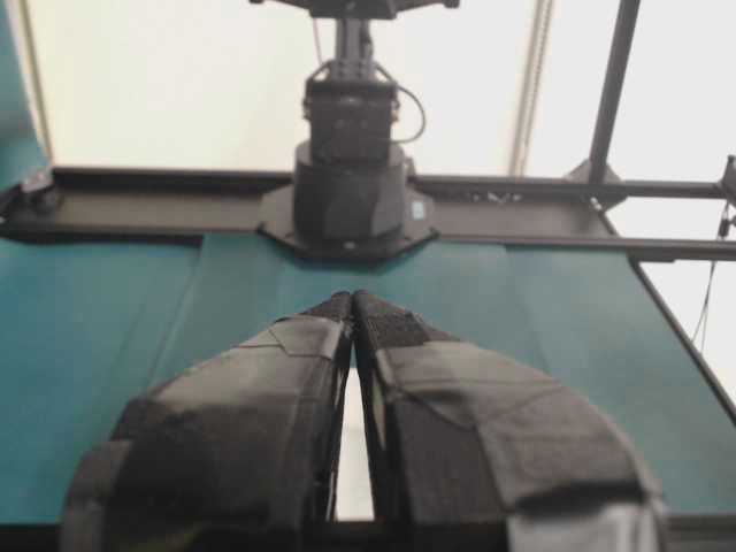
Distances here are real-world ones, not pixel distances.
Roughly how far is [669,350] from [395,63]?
34.15 inches

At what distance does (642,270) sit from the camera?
0.786 metres

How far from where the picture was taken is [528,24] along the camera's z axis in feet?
4.348

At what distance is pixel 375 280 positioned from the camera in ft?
2.472

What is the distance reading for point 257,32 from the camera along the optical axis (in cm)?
136.5

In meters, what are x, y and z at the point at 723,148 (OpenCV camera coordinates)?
(0.712, -0.237, 1.404)

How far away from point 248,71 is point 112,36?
0.264m

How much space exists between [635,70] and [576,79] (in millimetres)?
106

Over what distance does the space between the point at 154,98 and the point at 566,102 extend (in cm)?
79.4

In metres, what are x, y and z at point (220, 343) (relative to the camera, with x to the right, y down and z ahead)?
(-0.121, 0.064, 0.657)

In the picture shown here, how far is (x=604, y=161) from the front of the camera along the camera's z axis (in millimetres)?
939

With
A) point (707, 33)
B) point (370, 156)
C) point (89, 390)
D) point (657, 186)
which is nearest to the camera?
point (89, 390)

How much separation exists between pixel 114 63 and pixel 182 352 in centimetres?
94.7

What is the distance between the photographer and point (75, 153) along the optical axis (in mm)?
1493

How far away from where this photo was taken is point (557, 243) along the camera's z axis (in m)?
0.819

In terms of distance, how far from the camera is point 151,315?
27.58 inches

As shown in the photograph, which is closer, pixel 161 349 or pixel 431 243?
pixel 161 349

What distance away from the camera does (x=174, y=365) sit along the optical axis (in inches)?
24.76

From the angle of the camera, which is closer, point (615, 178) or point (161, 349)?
point (161, 349)

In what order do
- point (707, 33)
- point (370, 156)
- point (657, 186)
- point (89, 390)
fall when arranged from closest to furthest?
point (89, 390) < point (370, 156) < point (657, 186) < point (707, 33)

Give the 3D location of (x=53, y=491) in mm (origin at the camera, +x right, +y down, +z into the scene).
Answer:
(-208, 152, 503)

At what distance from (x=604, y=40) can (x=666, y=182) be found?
478mm

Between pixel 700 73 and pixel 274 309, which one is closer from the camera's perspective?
pixel 274 309
